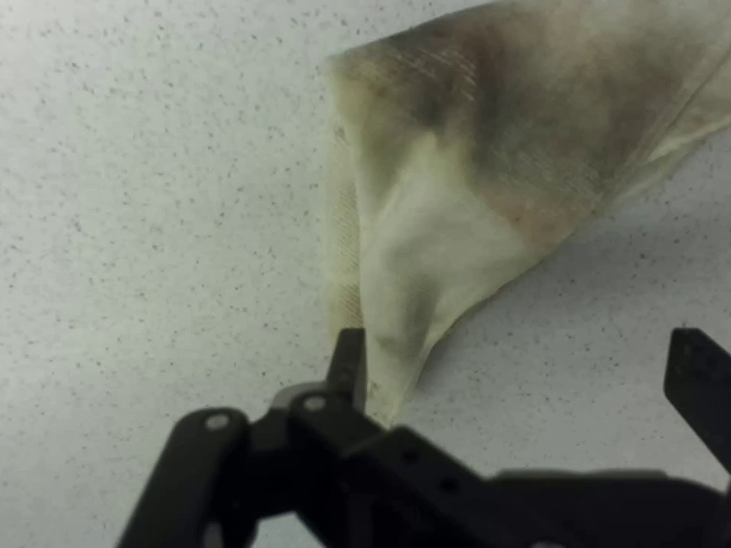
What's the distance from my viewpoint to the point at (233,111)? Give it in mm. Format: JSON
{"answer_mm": 233}
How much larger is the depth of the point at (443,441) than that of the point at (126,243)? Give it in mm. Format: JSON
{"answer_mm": 59}
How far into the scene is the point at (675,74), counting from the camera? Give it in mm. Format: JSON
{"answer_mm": 187}
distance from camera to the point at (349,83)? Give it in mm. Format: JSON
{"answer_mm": 198}
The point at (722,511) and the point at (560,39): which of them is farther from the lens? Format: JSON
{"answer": "point at (560,39)"}
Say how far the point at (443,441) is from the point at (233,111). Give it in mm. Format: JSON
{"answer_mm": 209}
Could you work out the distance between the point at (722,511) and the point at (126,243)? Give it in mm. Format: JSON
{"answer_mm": 247}
